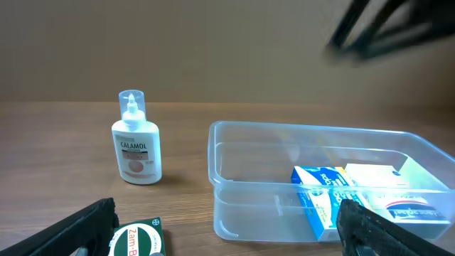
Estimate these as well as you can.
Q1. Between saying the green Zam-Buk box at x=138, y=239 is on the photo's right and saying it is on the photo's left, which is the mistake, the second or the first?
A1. The first.

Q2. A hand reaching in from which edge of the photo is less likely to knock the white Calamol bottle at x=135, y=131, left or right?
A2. Right.

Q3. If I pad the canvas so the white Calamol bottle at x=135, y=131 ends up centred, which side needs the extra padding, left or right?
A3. Left.

